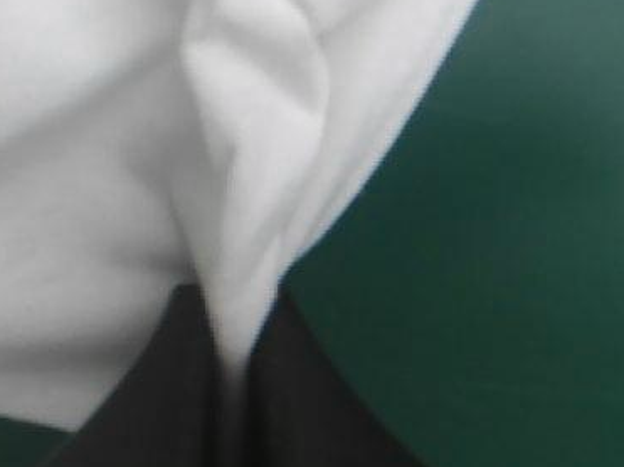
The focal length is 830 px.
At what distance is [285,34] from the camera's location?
10.7cm

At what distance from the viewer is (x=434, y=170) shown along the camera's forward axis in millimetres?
128

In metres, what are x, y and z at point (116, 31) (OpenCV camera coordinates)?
(-0.027, -0.028, 0.110)

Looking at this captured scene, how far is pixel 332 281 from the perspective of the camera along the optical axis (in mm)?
136

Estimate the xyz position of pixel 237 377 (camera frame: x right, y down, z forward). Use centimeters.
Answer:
(-1.0, 1.9, 11.2)

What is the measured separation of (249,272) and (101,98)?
0.105 feet

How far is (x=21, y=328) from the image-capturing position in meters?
0.13

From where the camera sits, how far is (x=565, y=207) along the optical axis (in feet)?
0.43

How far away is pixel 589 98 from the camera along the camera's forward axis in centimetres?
12.3

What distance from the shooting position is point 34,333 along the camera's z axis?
127 mm

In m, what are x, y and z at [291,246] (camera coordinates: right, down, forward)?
(-0.003, 0.002, 0.120)

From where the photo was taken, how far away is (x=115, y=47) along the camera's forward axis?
11.0cm

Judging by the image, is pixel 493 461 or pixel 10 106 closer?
pixel 10 106

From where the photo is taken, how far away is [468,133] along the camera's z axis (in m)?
0.12

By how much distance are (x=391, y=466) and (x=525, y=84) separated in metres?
0.06

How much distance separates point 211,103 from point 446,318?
0.184ft

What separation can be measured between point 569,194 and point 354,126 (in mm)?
37

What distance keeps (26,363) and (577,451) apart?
0.09 metres
